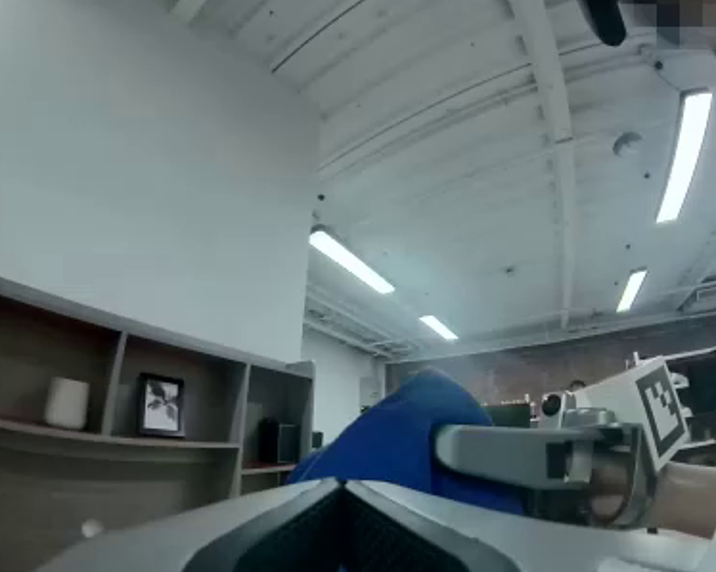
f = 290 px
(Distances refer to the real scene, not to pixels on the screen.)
### Distance, the point at (x=205, y=431) to the point at (x=466, y=310)? A rough figure will do.
approximately 4.2 meters

### From the camera, how far is the point at (x=466, y=310)? A rough figure will do.
approximately 4.3 meters

### Compare the depth of the point at (x=357, y=178) and the point at (x=468, y=259). Which is farther?
the point at (x=468, y=259)

### How far are the point at (x=454, y=115) and the point at (x=357, y=178) from each other? A rough figure will do.
approximately 0.9 meters

### Nearer to camera: the point at (x=305, y=372), or the point at (x=205, y=431)?
the point at (x=205, y=431)

### please estimate depth for the point at (x=477, y=320)
A rough figure will do.
approximately 4.6 meters

### Depth estimate for the point at (x=454, y=115), please. A rough figure will do.
approximately 1.8 meters

